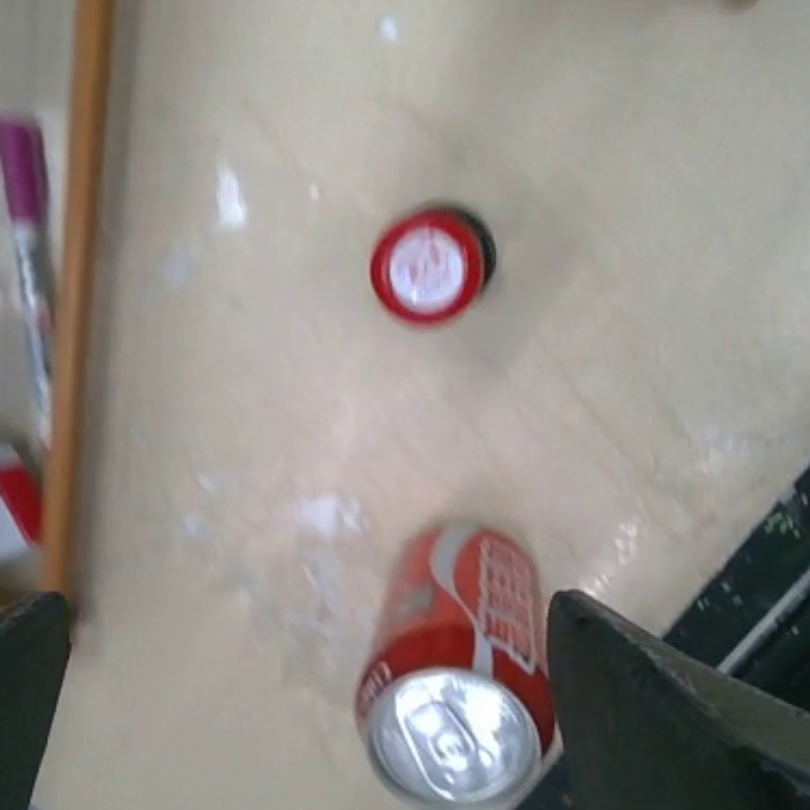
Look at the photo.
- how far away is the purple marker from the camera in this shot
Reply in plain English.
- The z-distance from the camera to the purple marker is 33 cm.
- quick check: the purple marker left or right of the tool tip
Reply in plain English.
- The lateral correction needed for the purple marker is to the left.
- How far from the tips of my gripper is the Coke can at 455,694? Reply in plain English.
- From the fingertips, the distance to the Coke can at 455,694 comes to 12 cm.
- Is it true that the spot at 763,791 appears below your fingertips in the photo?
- Yes.
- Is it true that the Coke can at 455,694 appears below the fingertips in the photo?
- Yes.
